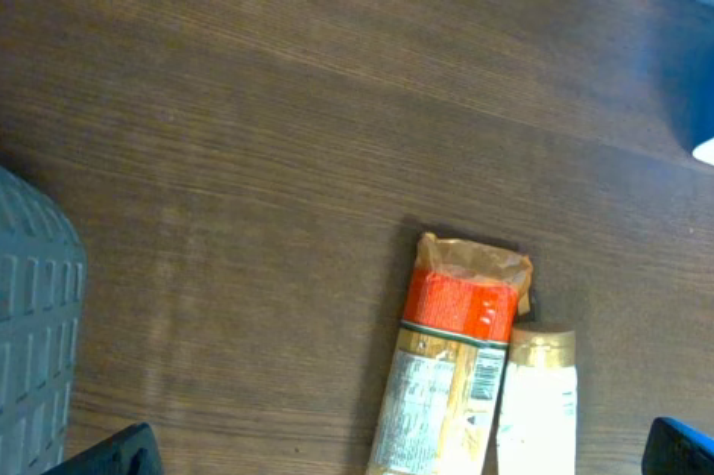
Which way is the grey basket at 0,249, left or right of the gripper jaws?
left
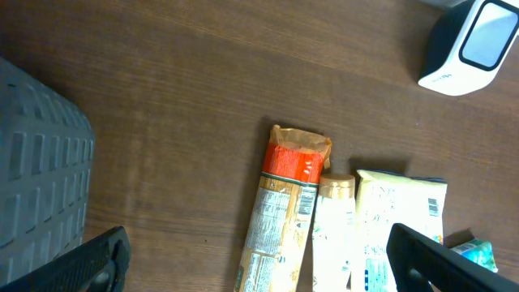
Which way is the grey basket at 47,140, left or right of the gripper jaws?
left
